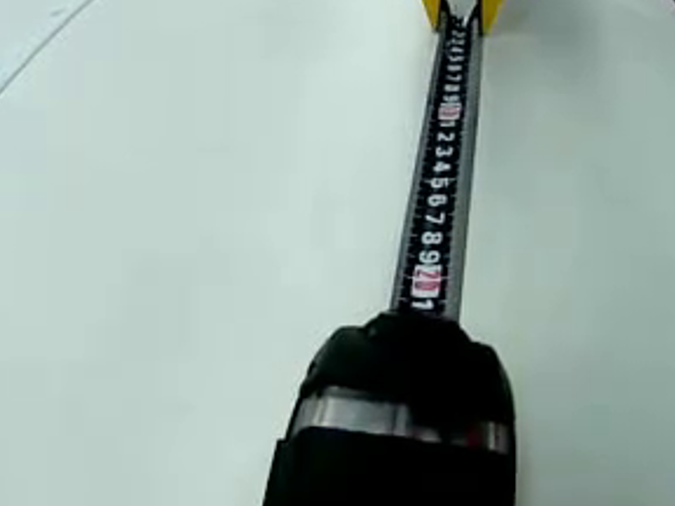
The direct distance between pixel (153,137) and the black plastic tape measure case at (387,476) works out to 239 mm.
The direct distance between pixel (643,202) and pixel (608,57) works out to 141 mm.
The direct distance between pixel (430,226) and pixel (615,113) works out to 149 mm.
The direct distance between pixel (12,354) and pixel (22,366) works out to 10 mm.
The distance from the camera to the black plastic tape measure case at (387,476) is 75 mm.
In this image, the depth of pixel (22,366) is roughly 184 mm.
The distance between the lens and pixel (12,354) is 188 mm.
The range from the camera to pixel (608,57) is 285 mm.
